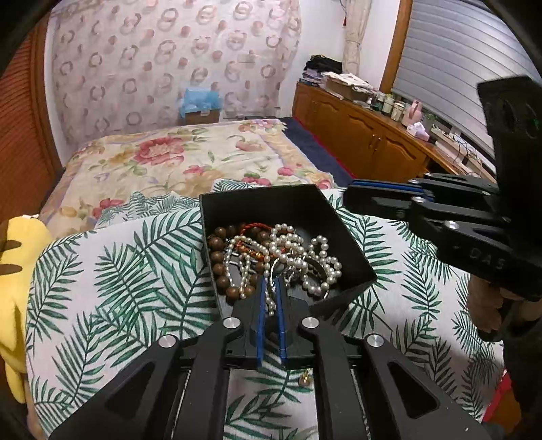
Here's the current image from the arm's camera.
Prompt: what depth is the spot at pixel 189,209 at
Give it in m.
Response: 0.249

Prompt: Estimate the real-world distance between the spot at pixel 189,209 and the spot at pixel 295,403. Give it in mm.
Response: 242

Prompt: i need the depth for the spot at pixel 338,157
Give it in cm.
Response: 160.9

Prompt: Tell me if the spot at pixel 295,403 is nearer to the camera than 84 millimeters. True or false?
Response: False.

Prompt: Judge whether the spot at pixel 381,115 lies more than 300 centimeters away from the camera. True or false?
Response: False.

